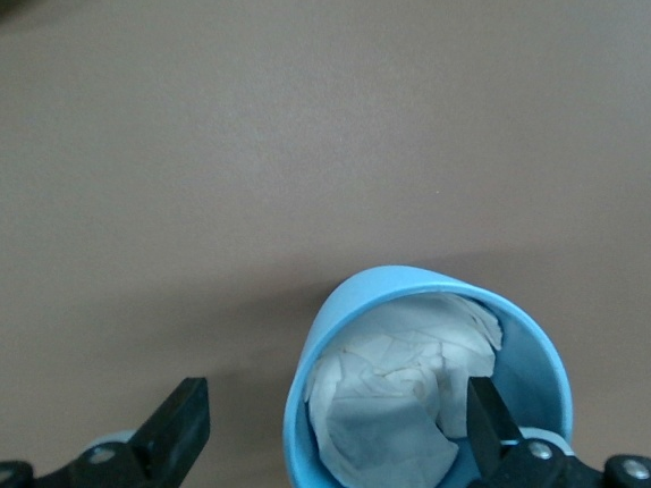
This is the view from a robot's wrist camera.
<question>tool tip to the bright sky-blue plastic cup at pixel (530, 377), in tool frame
Report lengths in m. Return JSON. Use signs: + is right and down and forward.</question>
<answer>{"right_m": 0.07, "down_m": -0.01, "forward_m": 0.00}</answer>
